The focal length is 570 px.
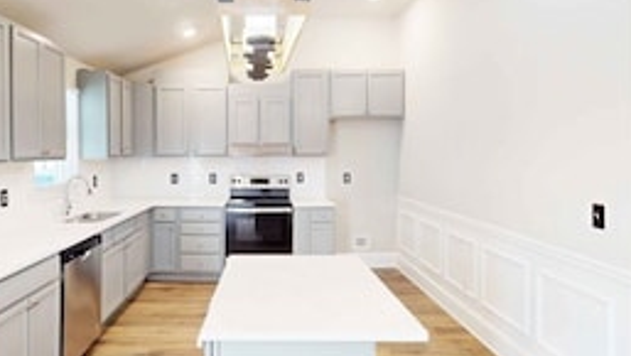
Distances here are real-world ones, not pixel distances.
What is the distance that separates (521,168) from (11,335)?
295 centimetres

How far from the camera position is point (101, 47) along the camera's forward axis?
4.97m

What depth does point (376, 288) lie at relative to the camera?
231 centimetres

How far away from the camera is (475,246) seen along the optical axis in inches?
171

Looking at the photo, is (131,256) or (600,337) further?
(131,256)

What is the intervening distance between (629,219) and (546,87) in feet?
3.08

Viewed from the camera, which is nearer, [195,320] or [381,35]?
[195,320]

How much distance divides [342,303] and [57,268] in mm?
1962

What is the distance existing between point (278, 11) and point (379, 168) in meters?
4.85

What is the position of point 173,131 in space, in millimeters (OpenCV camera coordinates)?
(-1593, -520, 6067)

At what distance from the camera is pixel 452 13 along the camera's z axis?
15.4 ft

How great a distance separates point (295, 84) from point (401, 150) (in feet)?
4.53

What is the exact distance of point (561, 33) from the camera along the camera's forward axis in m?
3.09

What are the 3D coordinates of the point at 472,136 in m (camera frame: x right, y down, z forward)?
(1.13, -0.32, 4.35)

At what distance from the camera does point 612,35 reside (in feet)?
8.73

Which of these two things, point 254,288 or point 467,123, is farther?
point 467,123

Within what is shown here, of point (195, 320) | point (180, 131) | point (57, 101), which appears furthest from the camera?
point (180, 131)

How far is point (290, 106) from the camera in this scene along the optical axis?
6.15 m

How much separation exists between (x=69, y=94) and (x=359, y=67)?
10.1 feet

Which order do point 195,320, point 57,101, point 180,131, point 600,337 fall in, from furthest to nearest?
point 180,131 > point 195,320 > point 57,101 > point 600,337

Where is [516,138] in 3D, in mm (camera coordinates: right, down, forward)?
(1203, -253, 3626)

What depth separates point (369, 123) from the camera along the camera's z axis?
653 centimetres

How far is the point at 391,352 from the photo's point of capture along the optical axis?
4.04 meters
